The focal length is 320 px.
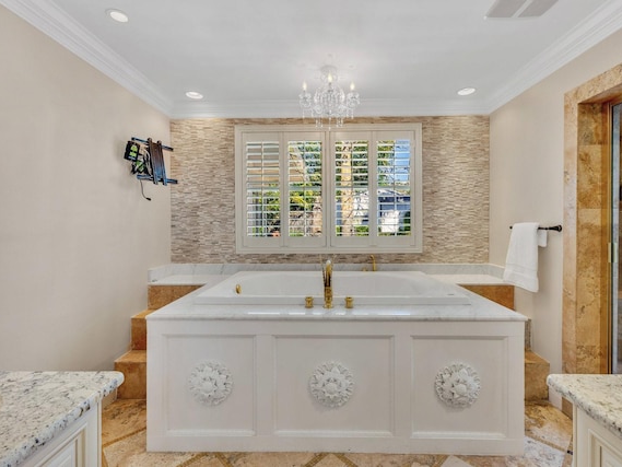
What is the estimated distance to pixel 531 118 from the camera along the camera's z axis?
251cm

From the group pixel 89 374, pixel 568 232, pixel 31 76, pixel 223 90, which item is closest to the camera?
pixel 89 374

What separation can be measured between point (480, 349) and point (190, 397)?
64.6 inches

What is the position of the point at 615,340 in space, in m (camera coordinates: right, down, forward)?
(1.89, 0.66, 1.97)

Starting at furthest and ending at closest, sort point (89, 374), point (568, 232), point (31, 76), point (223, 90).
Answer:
point (223, 90)
point (568, 232)
point (31, 76)
point (89, 374)

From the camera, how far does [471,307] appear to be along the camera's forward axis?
1.89m

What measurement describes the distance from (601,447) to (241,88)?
119 inches

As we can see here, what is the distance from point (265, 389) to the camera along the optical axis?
70.4 inches

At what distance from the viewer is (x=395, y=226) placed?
10.5 ft

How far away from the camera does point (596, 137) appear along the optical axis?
2025mm

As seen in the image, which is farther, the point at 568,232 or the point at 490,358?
the point at 568,232

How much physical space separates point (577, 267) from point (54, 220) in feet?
10.5

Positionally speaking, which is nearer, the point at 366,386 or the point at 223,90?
the point at 366,386

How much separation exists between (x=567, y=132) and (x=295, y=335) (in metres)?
2.19

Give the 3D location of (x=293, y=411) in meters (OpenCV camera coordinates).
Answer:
(-0.10, 1.00, 1.80)

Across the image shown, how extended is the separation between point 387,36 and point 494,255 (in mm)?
2221

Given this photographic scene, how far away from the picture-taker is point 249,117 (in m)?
3.22

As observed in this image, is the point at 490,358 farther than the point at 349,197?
No

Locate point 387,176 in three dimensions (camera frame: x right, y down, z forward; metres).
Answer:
(0.76, -0.56, 3.17)

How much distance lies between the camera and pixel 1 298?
61.3 inches

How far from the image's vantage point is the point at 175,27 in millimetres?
1960

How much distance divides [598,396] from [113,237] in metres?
2.72

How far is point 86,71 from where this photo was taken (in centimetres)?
212
